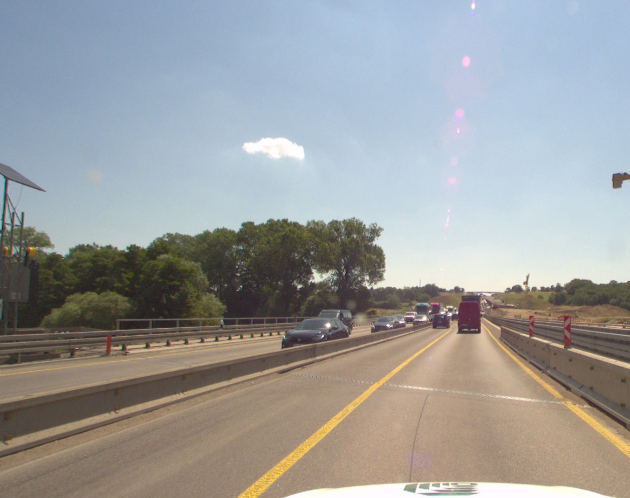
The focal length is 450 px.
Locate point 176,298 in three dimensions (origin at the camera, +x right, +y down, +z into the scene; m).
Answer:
(-22.03, 8.76, 84.97)

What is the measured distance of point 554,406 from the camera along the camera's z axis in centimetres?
633

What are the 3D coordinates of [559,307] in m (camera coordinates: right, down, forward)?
(5.32, 1.19, 8.88)

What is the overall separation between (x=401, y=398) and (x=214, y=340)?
70.8ft

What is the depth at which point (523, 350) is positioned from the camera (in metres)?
14.8

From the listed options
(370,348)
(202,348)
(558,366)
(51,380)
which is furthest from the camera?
(202,348)

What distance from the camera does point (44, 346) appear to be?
17.0 meters

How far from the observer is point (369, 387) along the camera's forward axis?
918cm

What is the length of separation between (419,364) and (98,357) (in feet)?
37.8

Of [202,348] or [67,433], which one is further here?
[202,348]

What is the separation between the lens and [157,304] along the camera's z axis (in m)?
85.9

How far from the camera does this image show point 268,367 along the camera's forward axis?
38.1 ft

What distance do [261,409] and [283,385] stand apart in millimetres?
2498

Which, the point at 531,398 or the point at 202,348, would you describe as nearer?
the point at 531,398

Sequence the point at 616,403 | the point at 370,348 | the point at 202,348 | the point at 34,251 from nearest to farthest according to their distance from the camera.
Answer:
1. the point at 616,403
2. the point at 34,251
3. the point at 370,348
4. the point at 202,348

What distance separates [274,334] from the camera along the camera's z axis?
1380 inches

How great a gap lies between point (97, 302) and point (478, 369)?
83.0 m

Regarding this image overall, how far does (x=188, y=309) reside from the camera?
85438 millimetres

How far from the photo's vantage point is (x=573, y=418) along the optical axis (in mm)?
5527

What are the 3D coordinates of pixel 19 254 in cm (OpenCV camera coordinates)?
(-899, 37, 1758)

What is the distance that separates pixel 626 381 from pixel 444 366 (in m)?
7.74

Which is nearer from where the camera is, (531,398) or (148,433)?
(148,433)

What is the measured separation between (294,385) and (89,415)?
4.08 meters
